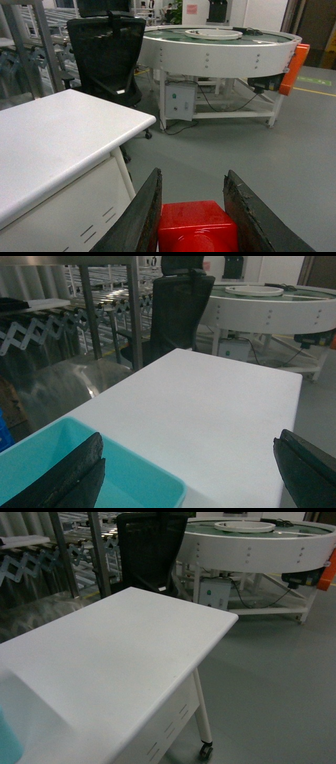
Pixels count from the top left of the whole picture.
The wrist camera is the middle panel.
**Relative to the gripper, how far over to the left or right is the blue box at (157, 478)?**
2.7 centimetres to the left.

**vertical offset, wrist-cam image, gripper line to the blue box at (157, 478)**
15.8 centimetres down.

**Along the approach direction, how far is the blue box at (157, 478) past the fingertips?**
9.2 centimetres.

